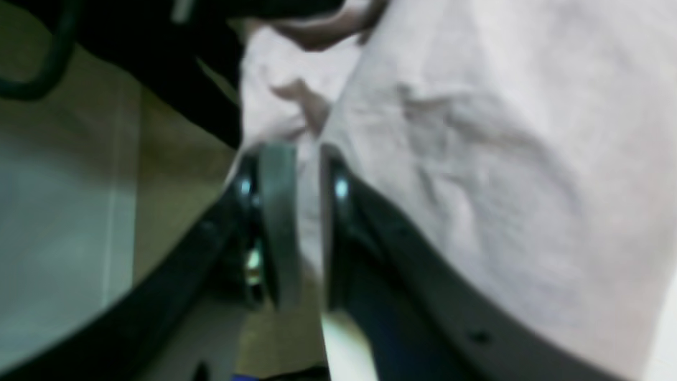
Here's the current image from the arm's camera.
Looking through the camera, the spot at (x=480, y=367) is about 5.0 cm away.
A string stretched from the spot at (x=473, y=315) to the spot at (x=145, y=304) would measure 5.1 cm.
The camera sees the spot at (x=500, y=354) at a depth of 5.3 cm.
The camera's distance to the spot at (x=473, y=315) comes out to 6.2 cm.
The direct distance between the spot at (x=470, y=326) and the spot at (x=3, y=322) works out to 124.3 cm.
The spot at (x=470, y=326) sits 5.9 cm from the camera.
